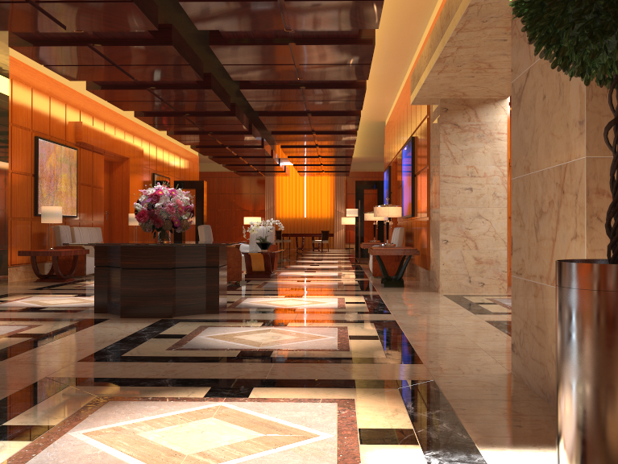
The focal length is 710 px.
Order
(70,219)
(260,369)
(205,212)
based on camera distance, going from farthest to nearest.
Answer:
1. (205,212)
2. (70,219)
3. (260,369)

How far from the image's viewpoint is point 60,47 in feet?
31.0

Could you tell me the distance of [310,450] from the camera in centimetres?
284

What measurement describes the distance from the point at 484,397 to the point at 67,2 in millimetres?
6143

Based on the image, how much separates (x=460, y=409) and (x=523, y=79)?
193 cm

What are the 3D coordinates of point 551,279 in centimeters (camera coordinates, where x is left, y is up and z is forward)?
(-122, -24, 357)

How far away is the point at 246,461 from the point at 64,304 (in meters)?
6.25

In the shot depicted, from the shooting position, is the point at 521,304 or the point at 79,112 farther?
the point at 79,112

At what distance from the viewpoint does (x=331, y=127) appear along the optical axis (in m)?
16.7

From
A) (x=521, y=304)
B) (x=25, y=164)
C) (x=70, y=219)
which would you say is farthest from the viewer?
(x=70, y=219)

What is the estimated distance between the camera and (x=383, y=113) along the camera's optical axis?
2013 cm

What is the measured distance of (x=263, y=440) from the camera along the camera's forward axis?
298cm

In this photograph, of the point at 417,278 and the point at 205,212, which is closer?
the point at 417,278

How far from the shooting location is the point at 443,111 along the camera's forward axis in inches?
394

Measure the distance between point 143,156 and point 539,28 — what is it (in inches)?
754

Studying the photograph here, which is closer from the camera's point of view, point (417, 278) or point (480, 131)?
point (480, 131)

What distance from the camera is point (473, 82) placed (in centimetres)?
890

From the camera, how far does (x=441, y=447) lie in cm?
288

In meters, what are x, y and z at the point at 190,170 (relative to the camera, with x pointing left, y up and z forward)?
(4.43, 2.31, 26.77)

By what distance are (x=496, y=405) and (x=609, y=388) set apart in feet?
5.67

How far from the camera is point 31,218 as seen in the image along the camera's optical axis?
12966 mm

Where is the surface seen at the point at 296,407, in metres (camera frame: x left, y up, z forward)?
(0.06, -0.87, 3.54)

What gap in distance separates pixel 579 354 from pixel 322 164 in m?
24.8
